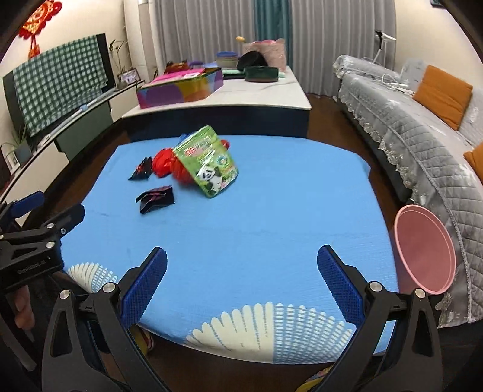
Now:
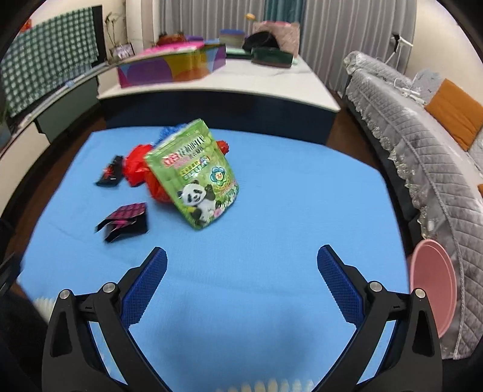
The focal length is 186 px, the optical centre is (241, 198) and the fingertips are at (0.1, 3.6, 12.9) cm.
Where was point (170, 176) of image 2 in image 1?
[190, 161]
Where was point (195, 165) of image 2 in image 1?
[206, 155]
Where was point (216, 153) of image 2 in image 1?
[220, 146]
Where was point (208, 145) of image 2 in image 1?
[215, 141]
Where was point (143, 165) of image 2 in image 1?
[169, 160]
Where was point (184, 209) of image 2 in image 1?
[200, 183]
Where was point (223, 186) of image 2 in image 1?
[226, 168]
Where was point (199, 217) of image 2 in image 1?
[211, 188]
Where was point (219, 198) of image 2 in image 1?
[224, 175]
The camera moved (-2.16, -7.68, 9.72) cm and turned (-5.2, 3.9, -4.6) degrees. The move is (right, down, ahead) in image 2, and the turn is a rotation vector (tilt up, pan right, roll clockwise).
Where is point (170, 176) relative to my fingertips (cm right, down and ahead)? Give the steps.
Same point in image 1: (190, 161)
Lens distortion: small
Corrected for the turn = (190, 161) rotated by (5.2, -3.9, 4.6) degrees = (179, 137)
Shift in y = 137 - 176 = -39 px
Pixels from centre = 137 - 198 = -61 px
Depth = (focal length × move down - pixels from centre × move ahead) / shift = (186 × (-7.68) - (-61) × 9.72) / (-39) = (-1428.48 - (-592.92)) / (-39) = -835.56 / (-39) = 21.4 cm
Right of the camera ≈ -8.7 cm
Down from the camera ≈ -2.7 cm
From the fingertips = (right, down, depth) - fingertips = (-8.7, -2.7, 21.4) - (0.1, 3.6, 12.9) = (-8.8, -6.3, 8.5) cm
Would closing now pinch that exact spot? no
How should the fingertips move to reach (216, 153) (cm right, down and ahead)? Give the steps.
Same point in image 1: (220, 146)
Lens distortion: small
Corrected for the turn = (220, 146) rotated by (5.2, -3.9, 4.6) degrees = (211, 125)
Shift in y = 125 - 153 = -28 px
Pixels from centre = 125 - 198 = -73 px
Depth = (focal length × move down - pixels from centre × move ahead) / shift = (186 × (-7.68) - (-73) × 9.72) / (-28) = (-1428.48 - (-709.56)) / (-28) = -718.92 / (-28) = 25.7 cm
Right of the camera ≈ -3.6 cm
Down from the camera ≈ -6.4 cm
From the fingertips = (right, down, depth) - fingertips = (-3.6, -6.4, 25.7) - (0.1, 3.6, 12.9) = (-3.7, -10.0, 12.8) cm
Would closing now pinch that exact spot? no
